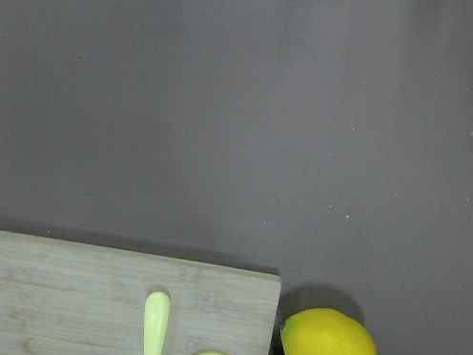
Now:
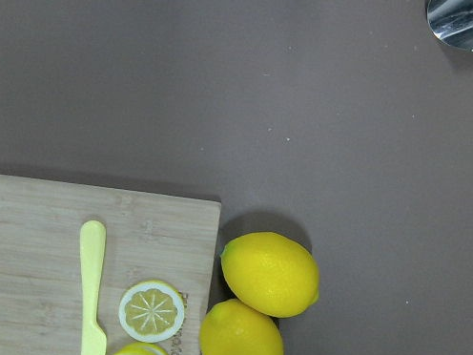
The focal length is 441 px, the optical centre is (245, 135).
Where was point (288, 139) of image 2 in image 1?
[347, 217]
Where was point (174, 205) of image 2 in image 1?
[237, 279]
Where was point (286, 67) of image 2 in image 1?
[349, 148]
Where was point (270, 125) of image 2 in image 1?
[331, 203]
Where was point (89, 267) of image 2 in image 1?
[151, 338]
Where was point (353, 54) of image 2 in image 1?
[413, 138]
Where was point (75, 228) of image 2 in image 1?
[140, 298]
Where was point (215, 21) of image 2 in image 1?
[283, 102]
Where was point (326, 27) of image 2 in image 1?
[389, 111]
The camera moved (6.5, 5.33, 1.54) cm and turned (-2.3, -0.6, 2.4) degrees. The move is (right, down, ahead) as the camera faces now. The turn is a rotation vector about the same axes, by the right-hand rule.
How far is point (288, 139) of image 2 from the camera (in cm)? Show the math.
Match in image 1: (347, 217)
Lens distortion: small
With the camera's turn undone = (347, 217) rotated by (2.3, 0.6, -2.4) degrees = (354, 195)
Shift in x = 354 - 288 = 66 px
Pixels from centre = 354 - 245 = 109 px
Depth = (focal length * move right - pixels from centre * move ahead) / shift = (441 * 6.5 - 109 * 1.54) / 66 = (2866.5 - 167.86) / 66 = 2698.64 / 66 = 40.9 cm
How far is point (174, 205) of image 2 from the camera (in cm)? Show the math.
Match in image 1: (237, 279)
Lens distortion: small
With the camera's turn undone = (237, 279) rotated by (2.3, 0.6, -2.4) degrees = (247, 260)
Shift in x = 247 - 174 = 73 px
Pixels from centre = 247 - 245 = 2 px
Depth = (focal length * move right - pixels from centre * move ahead) / shift = (441 * 6.5 - 2 * 1.54) / 73 = (2866.5 - 3.08) / 73 = 2863.42 / 73 = 39.2 cm
